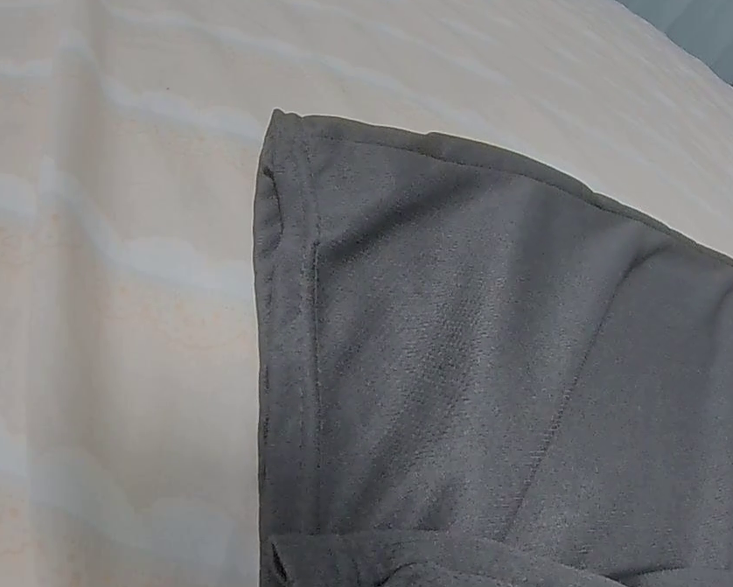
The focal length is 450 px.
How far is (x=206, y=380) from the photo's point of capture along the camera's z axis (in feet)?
0.38

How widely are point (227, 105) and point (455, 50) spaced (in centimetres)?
18.9

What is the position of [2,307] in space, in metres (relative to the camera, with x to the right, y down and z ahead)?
(-0.101, -0.002, 0.108)

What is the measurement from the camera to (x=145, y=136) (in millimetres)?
165

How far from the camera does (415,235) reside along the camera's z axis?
0.17 meters

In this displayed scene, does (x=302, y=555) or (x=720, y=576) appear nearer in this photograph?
(x=302, y=555)

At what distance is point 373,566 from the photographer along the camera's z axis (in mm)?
96

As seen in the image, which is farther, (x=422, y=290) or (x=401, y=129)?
(x=401, y=129)

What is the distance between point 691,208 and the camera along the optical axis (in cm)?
32.6

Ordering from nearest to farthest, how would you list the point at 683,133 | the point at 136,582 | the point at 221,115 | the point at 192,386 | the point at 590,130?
the point at 136,582 → the point at 192,386 → the point at 221,115 → the point at 590,130 → the point at 683,133

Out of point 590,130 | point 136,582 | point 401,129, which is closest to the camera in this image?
point 136,582

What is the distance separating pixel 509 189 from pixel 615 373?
9.3 cm

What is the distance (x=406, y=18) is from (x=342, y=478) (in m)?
0.32

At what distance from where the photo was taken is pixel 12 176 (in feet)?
0.45

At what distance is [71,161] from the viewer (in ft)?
0.47

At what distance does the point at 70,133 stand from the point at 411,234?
131 mm

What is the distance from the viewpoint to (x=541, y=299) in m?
0.17

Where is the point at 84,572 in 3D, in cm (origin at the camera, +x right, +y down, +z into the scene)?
(-6.4, 5.8, 7.7)

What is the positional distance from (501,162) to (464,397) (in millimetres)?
131

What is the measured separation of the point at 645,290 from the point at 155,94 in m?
0.24

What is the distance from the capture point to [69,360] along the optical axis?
10.6cm

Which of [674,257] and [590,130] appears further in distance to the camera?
[590,130]

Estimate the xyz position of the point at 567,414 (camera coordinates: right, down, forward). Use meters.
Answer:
(0.071, 0.040, 0.148)
